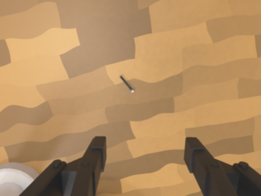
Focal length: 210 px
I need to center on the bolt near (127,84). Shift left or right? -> left
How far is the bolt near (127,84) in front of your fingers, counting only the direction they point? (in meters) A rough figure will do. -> about 0.17m
